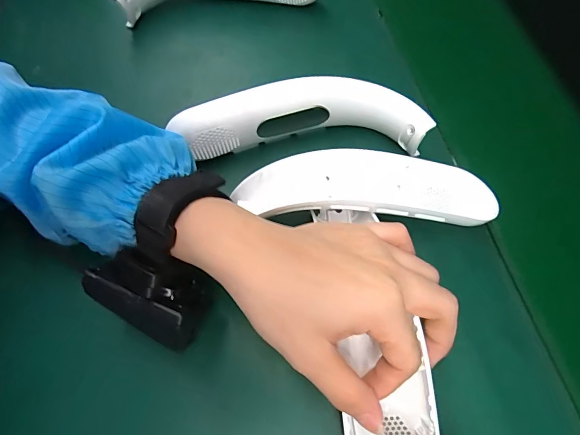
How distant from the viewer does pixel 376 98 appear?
28.0cm

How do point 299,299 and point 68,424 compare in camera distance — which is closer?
point 299,299

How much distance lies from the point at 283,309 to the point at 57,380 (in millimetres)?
202

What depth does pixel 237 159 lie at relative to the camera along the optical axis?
32.7cm

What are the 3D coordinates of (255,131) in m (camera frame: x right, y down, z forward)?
(-0.027, -0.068, 0.293)

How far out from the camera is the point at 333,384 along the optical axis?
0.600ft

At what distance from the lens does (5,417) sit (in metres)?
0.25

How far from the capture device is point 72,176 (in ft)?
0.63

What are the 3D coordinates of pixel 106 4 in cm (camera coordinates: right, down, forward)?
(-21.9, -25.5, 44.4)

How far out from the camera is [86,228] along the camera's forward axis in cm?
20.2

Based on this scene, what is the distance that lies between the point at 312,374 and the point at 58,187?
16.1 centimetres

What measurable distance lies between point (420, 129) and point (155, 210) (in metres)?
0.20

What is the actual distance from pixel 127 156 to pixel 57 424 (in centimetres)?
19.8

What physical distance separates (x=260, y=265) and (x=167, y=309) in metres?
0.06

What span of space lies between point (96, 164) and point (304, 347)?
0.469 feet

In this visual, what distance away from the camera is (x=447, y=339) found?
206 mm

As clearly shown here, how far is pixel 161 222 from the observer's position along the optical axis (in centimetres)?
19.2

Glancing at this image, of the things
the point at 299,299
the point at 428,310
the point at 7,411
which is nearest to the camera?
the point at 299,299

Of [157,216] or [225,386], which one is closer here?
[157,216]

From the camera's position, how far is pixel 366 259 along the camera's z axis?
7.54 inches

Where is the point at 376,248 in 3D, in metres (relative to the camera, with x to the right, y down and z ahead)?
(0.047, 0.017, 0.203)

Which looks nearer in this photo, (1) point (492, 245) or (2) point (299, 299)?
(2) point (299, 299)

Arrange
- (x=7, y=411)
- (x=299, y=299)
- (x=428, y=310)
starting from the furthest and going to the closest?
(x=7, y=411) > (x=428, y=310) > (x=299, y=299)
